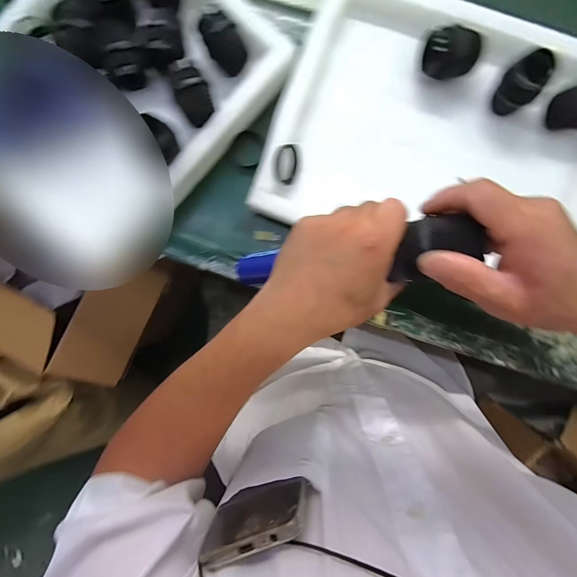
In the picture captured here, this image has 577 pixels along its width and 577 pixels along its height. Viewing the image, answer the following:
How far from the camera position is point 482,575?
0.173m

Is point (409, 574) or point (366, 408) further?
point (366, 408)

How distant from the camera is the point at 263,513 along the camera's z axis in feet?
0.726

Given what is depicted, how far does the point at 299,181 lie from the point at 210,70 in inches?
6.57

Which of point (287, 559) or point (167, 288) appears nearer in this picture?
point (287, 559)

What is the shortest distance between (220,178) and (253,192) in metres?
0.070

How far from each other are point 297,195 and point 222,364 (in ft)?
0.740

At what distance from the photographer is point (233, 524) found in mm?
231

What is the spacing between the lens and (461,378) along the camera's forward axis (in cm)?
49.5

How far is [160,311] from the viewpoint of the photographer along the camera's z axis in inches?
26.88

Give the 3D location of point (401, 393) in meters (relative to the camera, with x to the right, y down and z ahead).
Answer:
(0.119, 0.112, 0.339)

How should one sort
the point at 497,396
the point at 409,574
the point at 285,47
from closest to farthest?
1. the point at 409,574
2. the point at 285,47
3. the point at 497,396

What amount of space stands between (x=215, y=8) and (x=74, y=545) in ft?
1.660

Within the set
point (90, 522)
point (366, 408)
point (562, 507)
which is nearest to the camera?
point (562, 507)

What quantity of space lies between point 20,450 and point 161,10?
0.834m

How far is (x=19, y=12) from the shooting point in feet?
1.247

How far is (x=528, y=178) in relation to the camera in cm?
36.6

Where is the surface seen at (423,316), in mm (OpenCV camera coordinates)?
(165, 35, 392)

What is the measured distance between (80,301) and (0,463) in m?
0.390

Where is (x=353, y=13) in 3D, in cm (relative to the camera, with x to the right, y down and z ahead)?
(7.5, -31.8, 36.9)

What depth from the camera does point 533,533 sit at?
195mm

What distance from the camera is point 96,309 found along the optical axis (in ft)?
2.055
